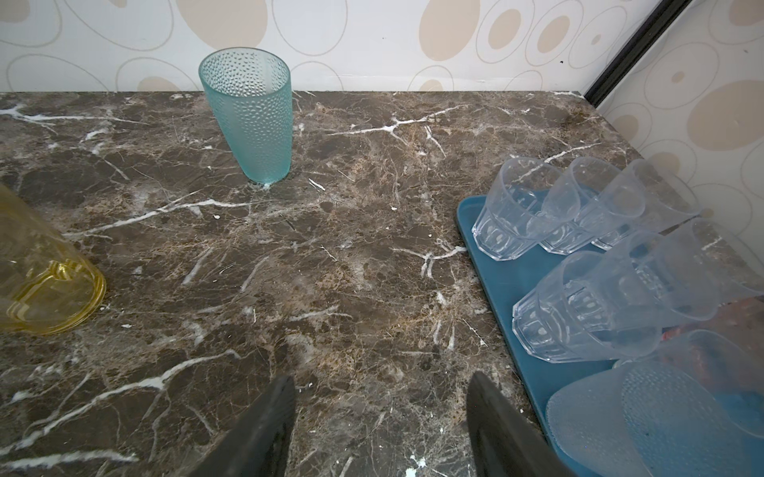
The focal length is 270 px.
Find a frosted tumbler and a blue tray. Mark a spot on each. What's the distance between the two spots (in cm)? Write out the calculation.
Frosted tumbler: pixel (245, 75), depth: about 28.1 cm
Blue tray: pixel (510, 279), depth: about 32.1 cm
Offset in the image plane: about 36.2 cm
Depth offset = 32.1 - 28.1 = 4.0 cm
Straight-line distance = sqrt(offset in the image plane^2 + depth offset^2) = sqrt(36.2^2 + 4.0^2) = 36.4 cm
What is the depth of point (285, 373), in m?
0.237
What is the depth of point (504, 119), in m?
0.504
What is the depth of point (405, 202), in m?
0.359
